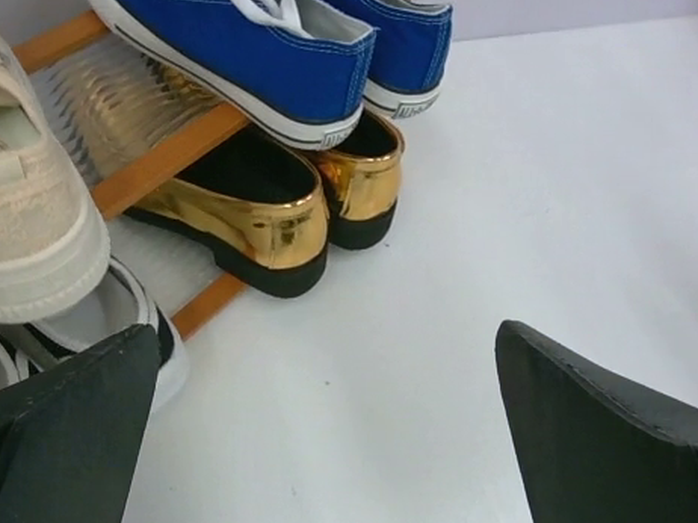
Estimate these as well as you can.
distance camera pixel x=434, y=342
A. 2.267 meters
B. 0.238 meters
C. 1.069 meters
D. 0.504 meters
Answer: D.
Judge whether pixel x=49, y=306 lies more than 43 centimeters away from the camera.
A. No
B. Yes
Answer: A.
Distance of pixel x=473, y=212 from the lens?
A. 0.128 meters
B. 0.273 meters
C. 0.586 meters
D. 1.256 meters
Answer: C.
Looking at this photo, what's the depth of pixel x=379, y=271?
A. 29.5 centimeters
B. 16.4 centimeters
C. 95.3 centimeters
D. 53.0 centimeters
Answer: D.
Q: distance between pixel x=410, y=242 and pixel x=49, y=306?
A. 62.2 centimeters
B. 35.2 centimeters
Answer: B.
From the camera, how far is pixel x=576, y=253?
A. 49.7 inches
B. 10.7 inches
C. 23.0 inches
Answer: C.
